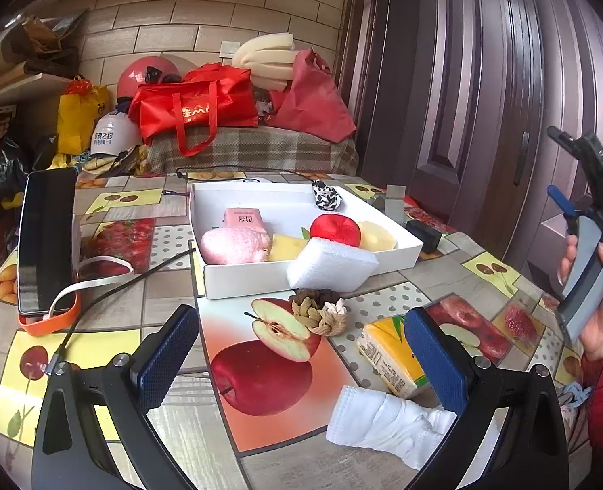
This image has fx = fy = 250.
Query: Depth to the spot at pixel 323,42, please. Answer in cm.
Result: It's 90.0 cm away.
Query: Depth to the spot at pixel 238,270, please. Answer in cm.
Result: It's 21.5 cm away.
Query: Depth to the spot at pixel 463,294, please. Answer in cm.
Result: It's 29.3 cm away.
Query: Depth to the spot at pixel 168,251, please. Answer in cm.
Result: It's 27.9 cm away.
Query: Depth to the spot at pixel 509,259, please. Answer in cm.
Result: It's 49.2 cm away.
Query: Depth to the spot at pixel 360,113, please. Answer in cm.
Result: It's 86.4 cm away.
